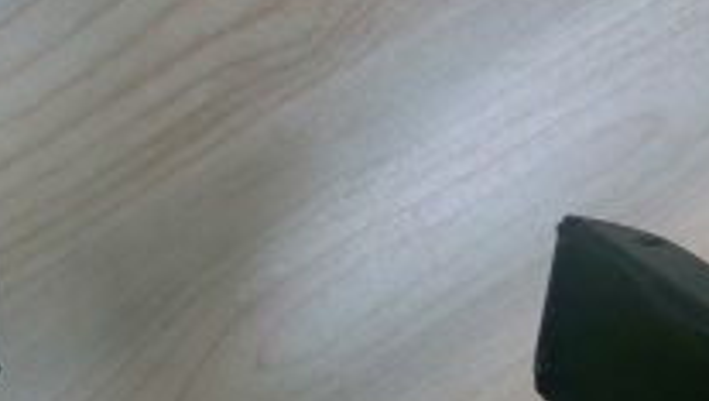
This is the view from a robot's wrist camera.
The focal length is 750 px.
How far is the surface at (x=268, y=169) from me, looking through this camera in inches? Answer in a sentence. -> Relative to the camera, the surface at (x=268, y=169) sits at a depth of 6.3 inches.
What's the range from the camera to the surface at (x=378, y=221) in inches? Answer in a sentence. -> The range from the camera to the surface at (x=378, y=221) is 6.6 inches.
Depth to the surface at (x=577, y=272), please. I need it in inches. Answer in a sentence. -> The surface at (x=577, y=272) sits 4.1 inches from the camera.
Calculate the distance from the surface at (x=577, y=272) to the surface at (x=378, y=221). I need it in inches. Answer in a sentence. -> Measured in 3D, the distance from the surface at (x=577, y=272) to the surface at (x=378, y=221) is 2.7 inches.
Camera-to-surface at (x=299, y=135) range in inches? Answer in a sentence. -> The photo places the surface at (x=299, y=135) at a depth of 6.4 inches.
What depth does the camera see the surface at (x=512, y=296) at in inches? Answer in a sentence. -> Seen from the camera, the surface at (x=512, y=296) lies at a depth of 7.0 inches.
What depth would a depth sensor at the camera report for the surface at (x=474, y=169) in inches? Answer in a sentence. -> The distance from the camera to the surface at (x=474, y=169) comes out to 6.8 inches.
